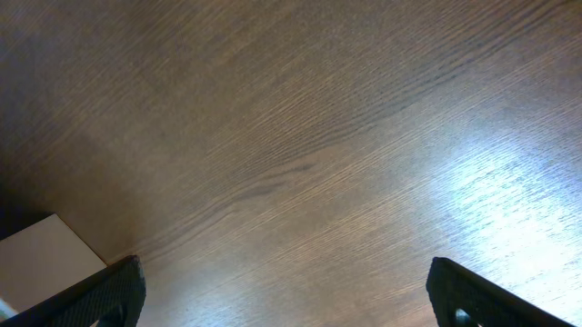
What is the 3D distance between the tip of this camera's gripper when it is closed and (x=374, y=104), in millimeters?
224

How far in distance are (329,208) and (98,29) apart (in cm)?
29.8

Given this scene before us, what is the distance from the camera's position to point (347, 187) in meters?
0.311

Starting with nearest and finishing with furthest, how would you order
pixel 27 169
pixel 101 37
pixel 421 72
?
pixel 421 72
pixel 101 37
pixel 27 169

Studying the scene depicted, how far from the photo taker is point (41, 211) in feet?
1.202

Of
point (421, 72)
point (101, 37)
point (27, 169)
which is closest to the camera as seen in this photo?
point (421, 72)

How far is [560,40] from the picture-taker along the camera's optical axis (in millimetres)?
249

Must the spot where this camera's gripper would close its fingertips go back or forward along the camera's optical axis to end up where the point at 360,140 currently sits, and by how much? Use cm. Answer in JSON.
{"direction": "forward", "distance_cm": 20.0}

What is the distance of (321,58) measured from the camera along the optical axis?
276 millimetres

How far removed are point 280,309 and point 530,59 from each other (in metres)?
0.371

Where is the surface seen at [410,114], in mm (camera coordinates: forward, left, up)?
(281, -117, 45)

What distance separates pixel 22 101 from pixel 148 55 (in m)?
0.163

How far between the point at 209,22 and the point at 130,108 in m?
0.125

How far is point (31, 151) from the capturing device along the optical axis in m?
0.342

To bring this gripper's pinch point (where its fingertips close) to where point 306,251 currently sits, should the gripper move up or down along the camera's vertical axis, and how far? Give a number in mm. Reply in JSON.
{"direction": "down", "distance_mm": 68}

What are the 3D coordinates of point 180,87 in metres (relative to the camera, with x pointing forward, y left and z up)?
(0.299, 0.110, 0.076)

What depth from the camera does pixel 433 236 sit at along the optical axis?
1.037 ft

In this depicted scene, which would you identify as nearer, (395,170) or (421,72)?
(421,72)

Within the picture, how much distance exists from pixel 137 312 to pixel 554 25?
352 mm

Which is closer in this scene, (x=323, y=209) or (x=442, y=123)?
(x=442, y=123)

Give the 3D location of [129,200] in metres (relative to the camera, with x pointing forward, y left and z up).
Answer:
(0.347, 0.188, -0.045)

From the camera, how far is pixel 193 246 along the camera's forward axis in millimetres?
356

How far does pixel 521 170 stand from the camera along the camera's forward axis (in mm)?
285

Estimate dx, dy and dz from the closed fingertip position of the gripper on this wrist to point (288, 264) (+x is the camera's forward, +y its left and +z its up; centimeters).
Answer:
(25.3, -0.1, -8.6)

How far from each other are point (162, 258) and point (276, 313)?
0.160 metres

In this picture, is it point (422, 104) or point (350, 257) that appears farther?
point (350, 257)

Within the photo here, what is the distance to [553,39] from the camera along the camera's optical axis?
250 millimetres
